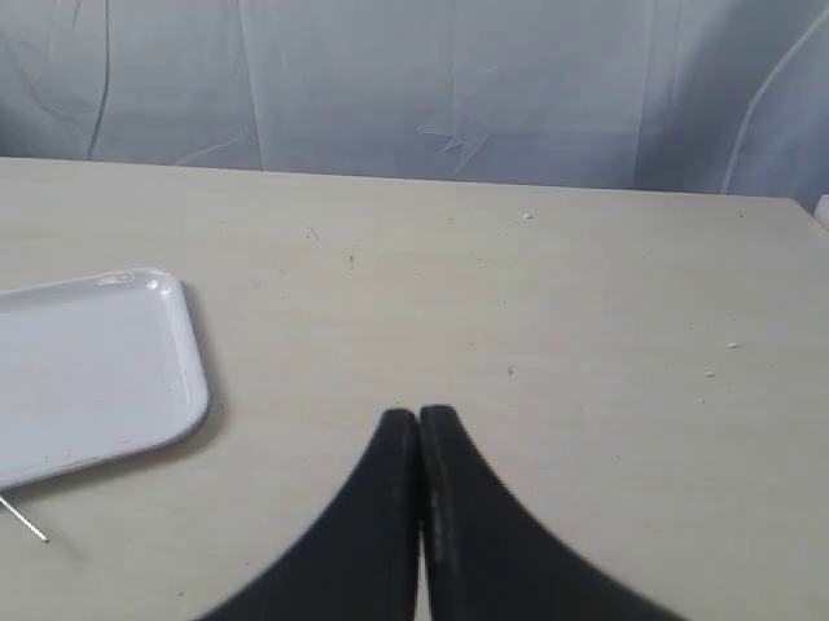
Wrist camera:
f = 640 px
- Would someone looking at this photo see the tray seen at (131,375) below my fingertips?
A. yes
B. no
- B
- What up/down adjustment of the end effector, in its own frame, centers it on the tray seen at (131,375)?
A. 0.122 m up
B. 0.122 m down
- B
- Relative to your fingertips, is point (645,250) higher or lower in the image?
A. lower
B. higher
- B
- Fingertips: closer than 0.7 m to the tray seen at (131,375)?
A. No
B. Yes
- B
